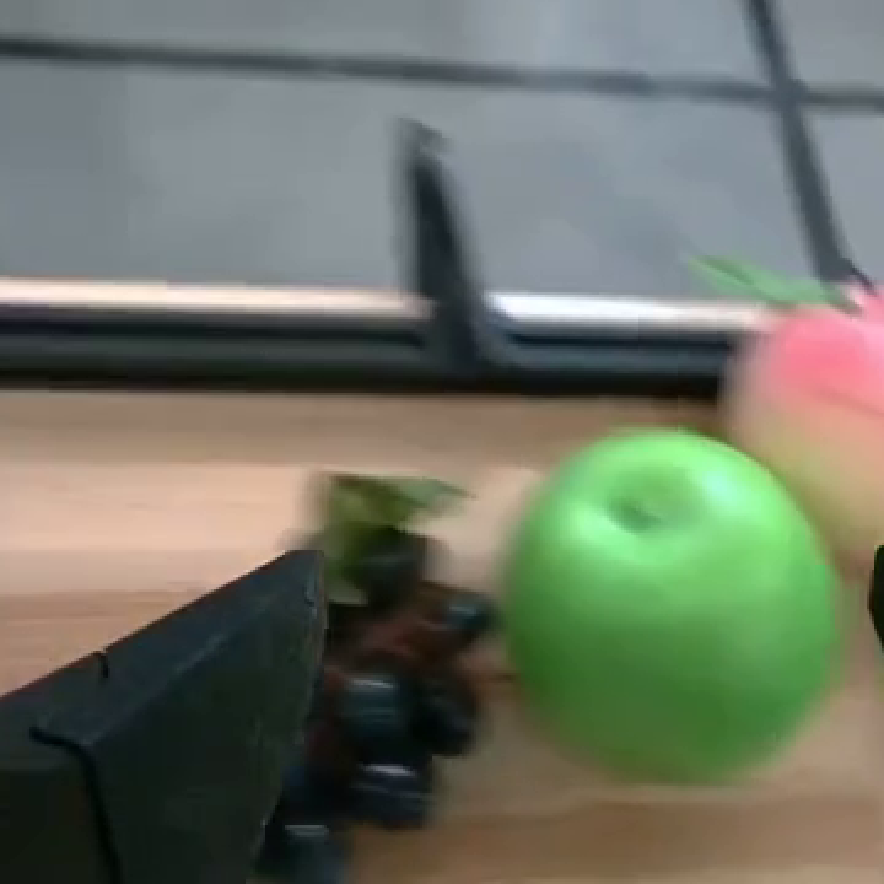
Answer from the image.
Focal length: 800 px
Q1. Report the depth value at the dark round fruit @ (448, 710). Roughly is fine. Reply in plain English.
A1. The camera is separated from the dark round fruit @ (448, 710) by 19 centimetres.

